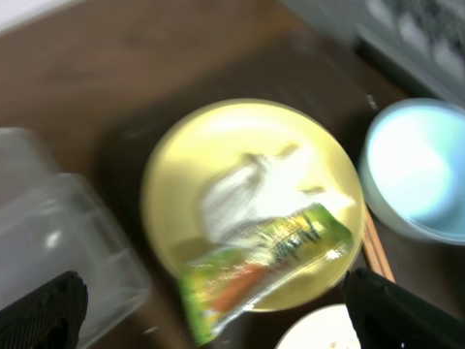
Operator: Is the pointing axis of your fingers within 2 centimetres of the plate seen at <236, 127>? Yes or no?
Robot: no
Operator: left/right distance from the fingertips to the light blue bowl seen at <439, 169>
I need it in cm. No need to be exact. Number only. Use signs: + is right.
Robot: 21
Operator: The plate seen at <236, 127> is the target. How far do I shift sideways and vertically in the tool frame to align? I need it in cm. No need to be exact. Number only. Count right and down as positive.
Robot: [2, 2]
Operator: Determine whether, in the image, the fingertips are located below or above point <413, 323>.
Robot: above
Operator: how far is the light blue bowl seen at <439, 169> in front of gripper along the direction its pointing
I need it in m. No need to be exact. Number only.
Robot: 0.20
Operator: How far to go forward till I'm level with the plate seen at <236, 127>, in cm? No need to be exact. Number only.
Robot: 22
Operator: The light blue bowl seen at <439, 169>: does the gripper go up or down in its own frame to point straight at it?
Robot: down
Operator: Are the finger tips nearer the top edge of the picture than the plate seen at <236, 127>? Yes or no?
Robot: no
